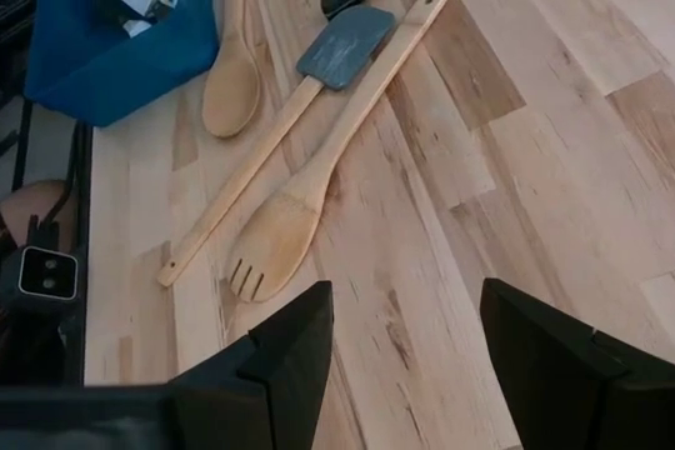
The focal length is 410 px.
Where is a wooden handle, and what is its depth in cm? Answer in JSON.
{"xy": [310, 86], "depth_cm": 35.1}
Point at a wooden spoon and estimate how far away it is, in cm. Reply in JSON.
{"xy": [233, 91], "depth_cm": 38.6}
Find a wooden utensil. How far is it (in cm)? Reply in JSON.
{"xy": [274, 239], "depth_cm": 30.4}
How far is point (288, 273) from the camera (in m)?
0.295
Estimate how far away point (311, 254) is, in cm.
30.0
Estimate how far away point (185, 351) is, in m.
0.308
